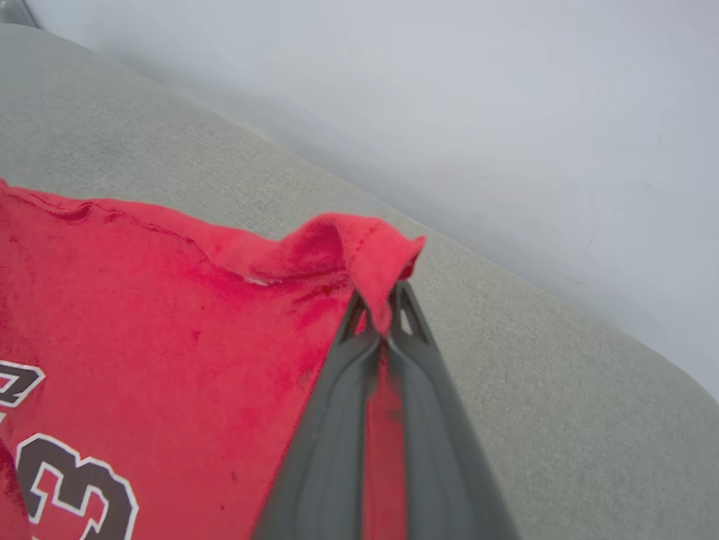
Is the camera more than 63 centimetres away from the spot at pixel (x=664, y=237)? True or false?
False
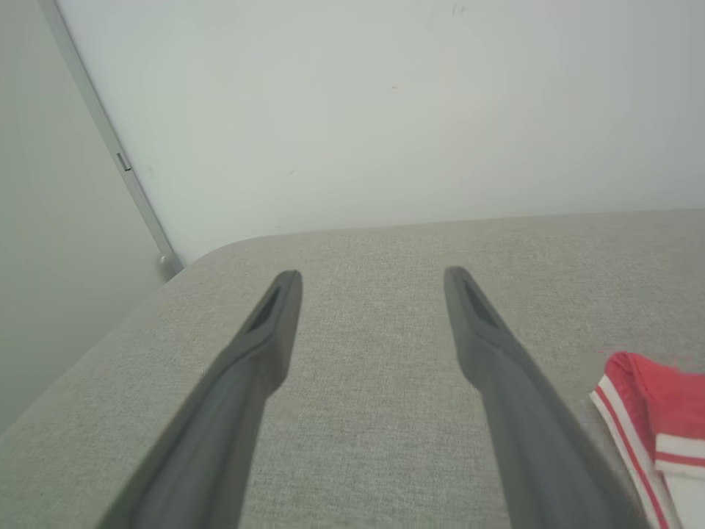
Is the camera more than 28 centimetres away from the spot at pixel (x=122, y=48)? True or false?
True
